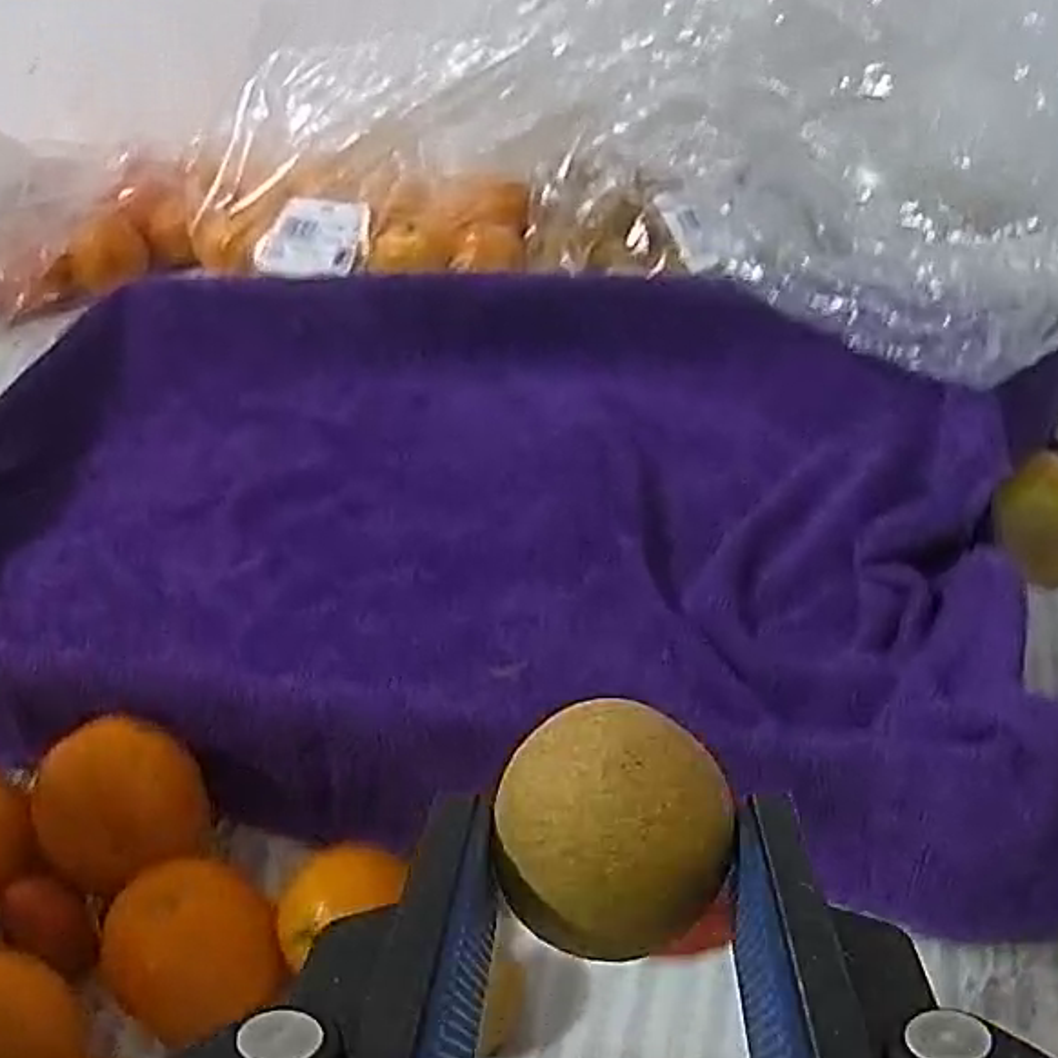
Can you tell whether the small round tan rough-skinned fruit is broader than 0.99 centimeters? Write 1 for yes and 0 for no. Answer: 1
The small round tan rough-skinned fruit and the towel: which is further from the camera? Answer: towel
